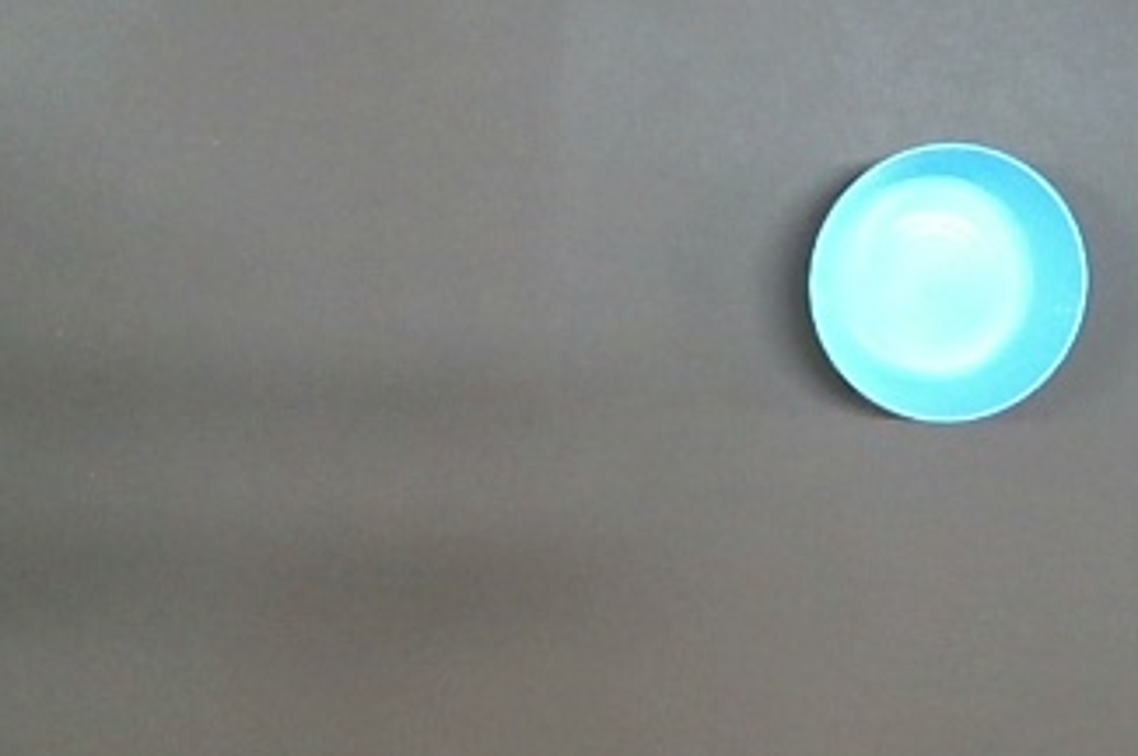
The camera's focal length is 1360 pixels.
Question: i wonder if the blue bowl is wider than 20 centimeters
Answer yes or no.
Answer: No

